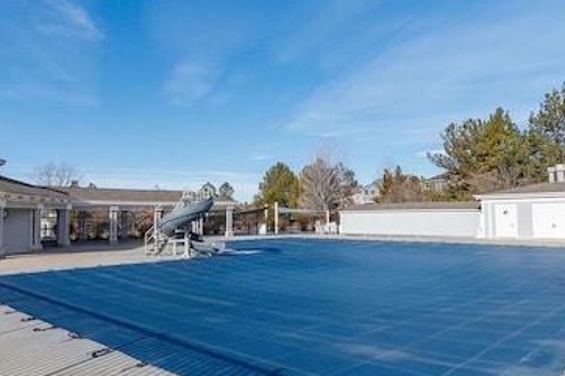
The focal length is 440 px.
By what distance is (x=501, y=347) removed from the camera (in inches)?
245

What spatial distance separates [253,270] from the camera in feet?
49.2

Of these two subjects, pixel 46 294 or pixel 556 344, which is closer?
pixel 556 344

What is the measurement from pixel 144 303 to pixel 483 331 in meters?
6.38

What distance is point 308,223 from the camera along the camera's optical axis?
4152cm

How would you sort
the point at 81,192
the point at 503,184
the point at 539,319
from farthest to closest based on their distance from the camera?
the point at 503,184
the point at 81,192
the point at 539,319

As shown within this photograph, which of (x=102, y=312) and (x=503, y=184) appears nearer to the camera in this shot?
(x=102, y=312)

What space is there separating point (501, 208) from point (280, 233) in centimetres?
1659

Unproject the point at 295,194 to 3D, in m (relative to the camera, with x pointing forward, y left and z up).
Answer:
(45.06, -1.09, -0.66)

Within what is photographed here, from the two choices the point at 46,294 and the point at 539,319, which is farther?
the point at 46,294

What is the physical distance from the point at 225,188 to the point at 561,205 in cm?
3877

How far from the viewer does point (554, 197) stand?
2707 cm

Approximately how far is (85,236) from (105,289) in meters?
19.8

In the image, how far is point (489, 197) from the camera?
29.3m

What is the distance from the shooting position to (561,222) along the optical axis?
2700 centimetres

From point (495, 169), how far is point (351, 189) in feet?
41.1

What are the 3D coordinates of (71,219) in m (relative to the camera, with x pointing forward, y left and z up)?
(29.94, 14.94, -2.21)

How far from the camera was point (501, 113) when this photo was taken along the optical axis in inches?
1461

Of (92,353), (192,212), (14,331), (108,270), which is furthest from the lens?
(192,212)

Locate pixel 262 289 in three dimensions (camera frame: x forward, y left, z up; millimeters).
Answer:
(11319, 556, -2592)

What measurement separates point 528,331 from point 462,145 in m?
33.9

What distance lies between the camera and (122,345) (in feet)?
20.0

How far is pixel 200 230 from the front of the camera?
30170 millimetres
